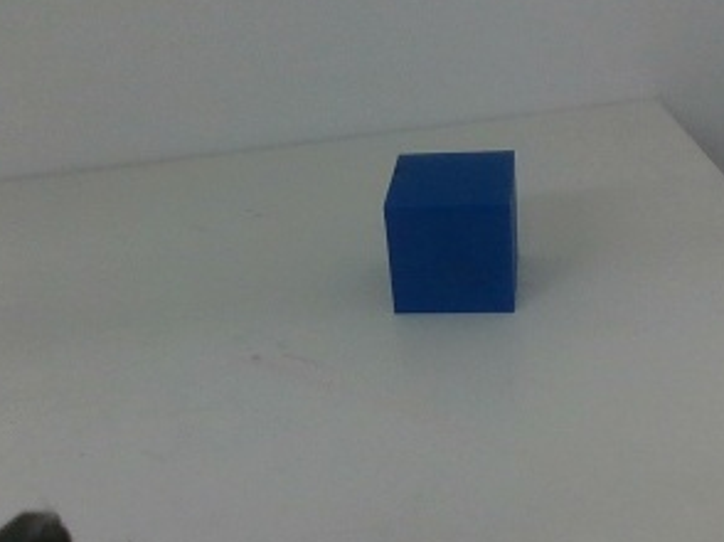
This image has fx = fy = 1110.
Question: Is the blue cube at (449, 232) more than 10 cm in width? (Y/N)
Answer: N

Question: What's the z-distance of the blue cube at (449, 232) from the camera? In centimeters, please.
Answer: The depth is 43.1 cm.

